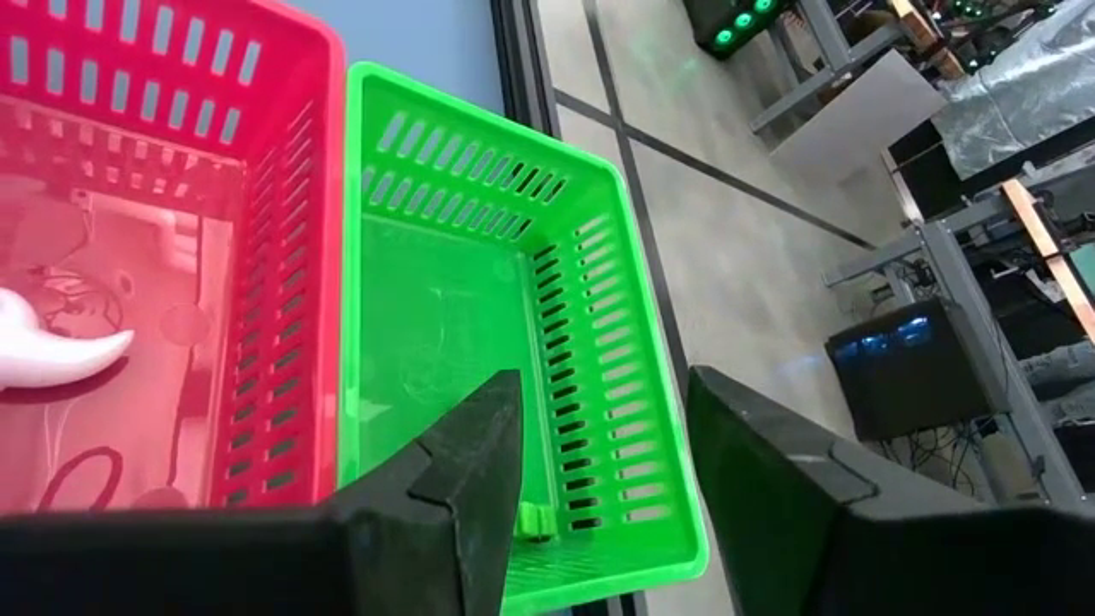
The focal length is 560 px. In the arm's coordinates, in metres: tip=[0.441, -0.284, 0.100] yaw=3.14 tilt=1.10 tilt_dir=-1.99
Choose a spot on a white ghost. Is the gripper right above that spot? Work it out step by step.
White ghost: at (50, 356)
Where the gripper would land: (387, 502)
Offset right in the picture ~ -0.090 m
Offset up in the picture ~ 0.016 m
Picture right, in the arm's axes = (cos(yaw), sin(yaw)) = (cos(3.14), sin(3.14)) = (-1.000, 0.002)
Picture up, in the arm's axes = (-sin(yaw), cos(yaw)) = (-0.002, -1.000)
Move = offset right * picture right + offset up * picture up = -0.090 * (-1.000, 0.002) + 0.016 * (-0.002, -1.000) = (0.090, -0.016) m
Goal = tip + move = (0.441, -0.284) + (0.090, -0.016) = (0.531, -0.300) m
Distance to move = sqrt(0.090**2 + (-0.016)**2) = 0.091 m
Lined up (within 0.02 m)? 0.091 >= 0.02, so no
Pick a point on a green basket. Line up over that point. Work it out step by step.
Green basket: at (462, 325)
Where the gripper would land: (387, 502)
Offset right in the picture ~ 0.019 m
Offset up in the picture ~ 0.069 m
Picture right, in the arm's axes = (cos(yaw), sin(yaw)) = (cos(3.14), sin(3.14)) = (-1.000, 0.002)
Picture up, in the arm's axes = (-sin(yaw), cos(yaw)) = (-0.002, -1.000)
Move = offset right * picture right + offset up * picture up = 0.019 * (-1.000, 0.002) + 0.069 * (-0.002, -1.000) = (-0.019, -0.069) m
Goal = tip + move = (0.441, -0.284) + (-0.019, -0.069) = (0.422, -0.353) m
Distance to move = sqrt((-0.019)**2 + (-0.069)**2) = 0.072 m
Lined up to begin with (within 0.02 m)? 0.072 >= 0.02, so no
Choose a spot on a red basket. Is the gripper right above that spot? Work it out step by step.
Red basket: at (171, 257)
Where the gripper would land: (387, 502)
Offset right in the picture ~ -0.077 m
Offset up in the picture ~ 0.057 m
Picture right, in the arm's axes = (cos(yaw), sin(yaw)) = (cos(3.14), sin(3.14)) = (-1.000, 0.002)
Picture up, in the arm's axes = (-sin(yaw), cos(yaw)) = (-0.002, -1.000)
Move = offset right * picture right + offset up * picture up = -0.077 * (-1.000, 0.002) + 0.057 * (-0.002, -1.000) = (0.077, -0.057) m
Goal = tip + move = (0.441, -0.284) + (0.077, -0.057) = (0.518, -0.341) m
Distance to move = sqrt(0.077**2 + (-0.057)**2) = 0.096 m
Lined up (within 0.02 m)? 0.096 >= 0.02, so no
